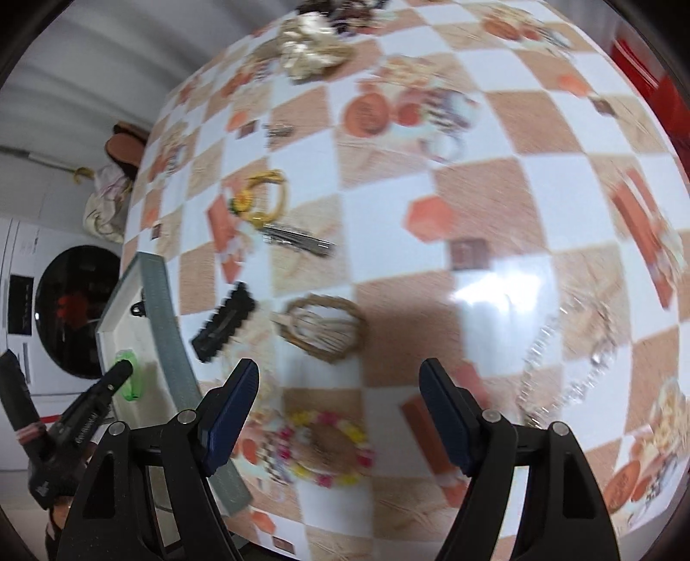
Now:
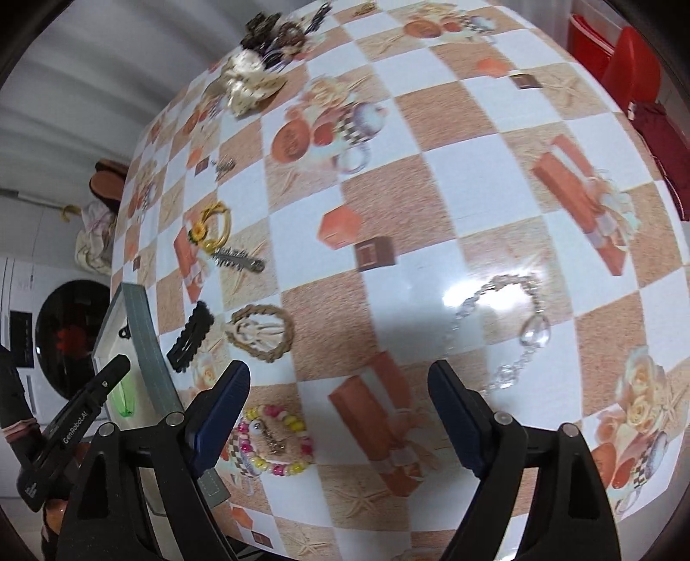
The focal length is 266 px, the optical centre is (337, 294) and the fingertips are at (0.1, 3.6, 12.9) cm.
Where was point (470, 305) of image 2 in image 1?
[554, 321]
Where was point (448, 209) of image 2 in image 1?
[542, 221]
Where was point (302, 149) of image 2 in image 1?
[381, 125]
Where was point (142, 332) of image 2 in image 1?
[159, 311]
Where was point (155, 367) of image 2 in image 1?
[173, 353]
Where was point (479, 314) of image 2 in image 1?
[561, 331]
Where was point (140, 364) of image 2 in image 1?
[155, 346]
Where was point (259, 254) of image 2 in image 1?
[325, 236]
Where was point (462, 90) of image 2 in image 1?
[548, 102]
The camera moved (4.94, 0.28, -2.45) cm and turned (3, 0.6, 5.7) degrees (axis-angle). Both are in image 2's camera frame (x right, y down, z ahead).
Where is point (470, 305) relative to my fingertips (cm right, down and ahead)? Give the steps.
Match in image 1: (554, 321)
Lens distortion: too large to triangulate
Depth by eye ≈ 14.0 cm
Right of the camera ≈ 7.6 cm
Down from the camera ≈ 0.6 cm
Offset = (right, down, depth) - fingertips = (7.6, 0.6, 14.0) - (0.1, 3.6, 12.9) = (7.5, -3.0, 1.1) cm
Would the fingertips close on that exact spot? no
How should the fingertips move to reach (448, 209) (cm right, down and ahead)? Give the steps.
Match in image 1: (542, 221)
Lens distortion: too large to triangulate
Depth by eye ≈ 14.9 cm
Right of the camera ≈ 6.8 cm
Down from the camera ≈ -5.3 cm
Offset = (right, down, depth) - fingertips = (6.8, -5.3, 14.9) - (0.1, 3.6, 12.9) = (6.7, -8.9, 2.0) cm
Would the fingertips close on that exact spot? no
